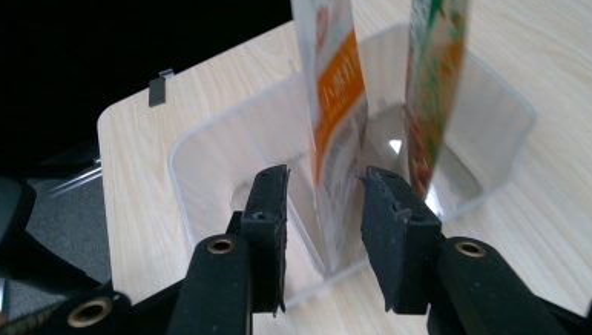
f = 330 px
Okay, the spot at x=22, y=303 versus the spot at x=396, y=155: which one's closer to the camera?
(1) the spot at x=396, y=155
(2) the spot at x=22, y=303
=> (1) the spot at x=396, y=155
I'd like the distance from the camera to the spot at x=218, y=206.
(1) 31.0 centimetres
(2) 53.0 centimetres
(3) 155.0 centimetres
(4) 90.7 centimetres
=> (1) 31.0 centimetres
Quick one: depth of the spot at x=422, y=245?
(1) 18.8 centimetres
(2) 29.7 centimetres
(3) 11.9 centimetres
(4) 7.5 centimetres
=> (4) 7.5 centimetres
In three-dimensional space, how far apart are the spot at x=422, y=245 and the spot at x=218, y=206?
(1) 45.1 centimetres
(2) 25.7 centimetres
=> (2) 25.7 centimetres
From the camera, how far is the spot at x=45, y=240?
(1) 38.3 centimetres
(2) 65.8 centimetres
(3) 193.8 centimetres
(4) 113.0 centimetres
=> (4) 113.0 centimetres
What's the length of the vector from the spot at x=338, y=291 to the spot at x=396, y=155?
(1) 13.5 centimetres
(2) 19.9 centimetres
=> (1) 13.5 centimetres
